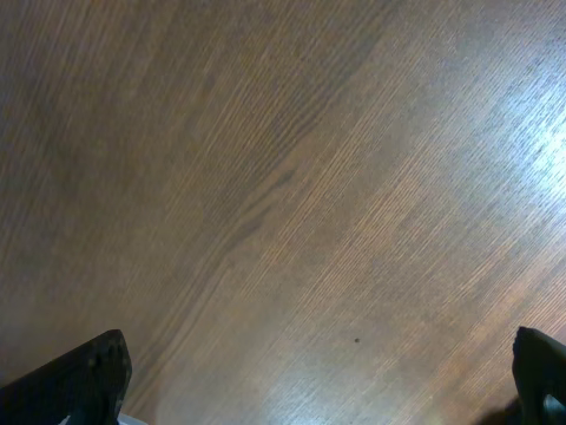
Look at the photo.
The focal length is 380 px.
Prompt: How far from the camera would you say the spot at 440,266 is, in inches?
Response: 12.6 in

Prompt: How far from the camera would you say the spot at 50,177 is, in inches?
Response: 13.0 in

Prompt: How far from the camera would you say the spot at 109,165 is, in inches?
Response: 12.6 in

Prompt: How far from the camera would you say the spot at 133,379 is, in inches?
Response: 15.6 in

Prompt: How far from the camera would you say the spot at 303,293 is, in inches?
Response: 13.5 in

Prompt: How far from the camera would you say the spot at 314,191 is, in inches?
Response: 12.2 in

